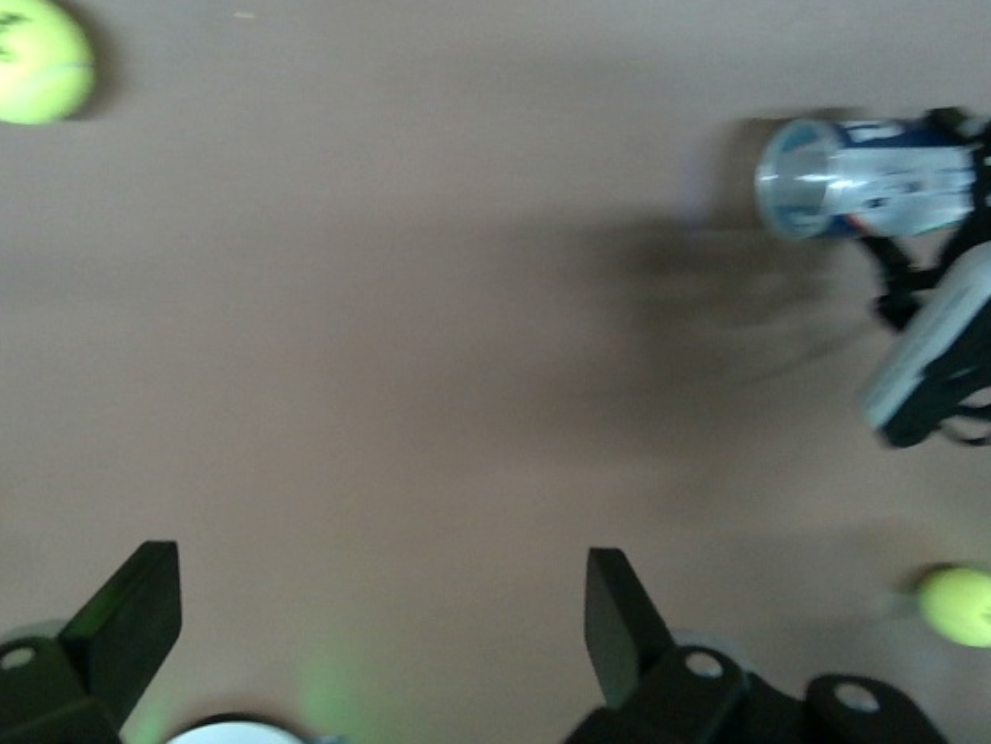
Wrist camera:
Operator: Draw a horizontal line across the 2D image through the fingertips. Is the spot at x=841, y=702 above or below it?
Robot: In the 2D image, the spot at x=841, y=702 is below the fingertips.
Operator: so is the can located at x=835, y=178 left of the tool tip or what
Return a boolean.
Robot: False
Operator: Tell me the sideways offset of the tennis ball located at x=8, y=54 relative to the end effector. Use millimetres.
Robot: Just about 200 mm left.
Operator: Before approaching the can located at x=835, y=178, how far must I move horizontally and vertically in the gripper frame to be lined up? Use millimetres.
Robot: Go 250 mm right and 127 mm up.
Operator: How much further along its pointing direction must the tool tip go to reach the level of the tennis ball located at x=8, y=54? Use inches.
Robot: Approximately 7.7 in.
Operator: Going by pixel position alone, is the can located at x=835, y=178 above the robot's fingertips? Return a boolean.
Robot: True.
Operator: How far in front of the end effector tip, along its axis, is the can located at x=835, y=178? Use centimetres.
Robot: Roughly 25.1 cm ahead of the tips.
